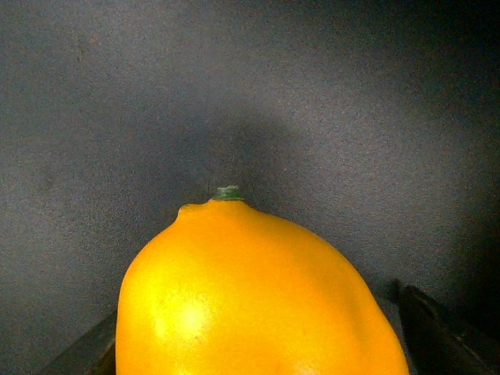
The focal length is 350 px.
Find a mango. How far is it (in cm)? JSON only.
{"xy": [262, 354], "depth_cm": 5.9}
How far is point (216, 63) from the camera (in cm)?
9.6
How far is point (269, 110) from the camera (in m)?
0.098
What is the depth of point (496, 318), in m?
0.108
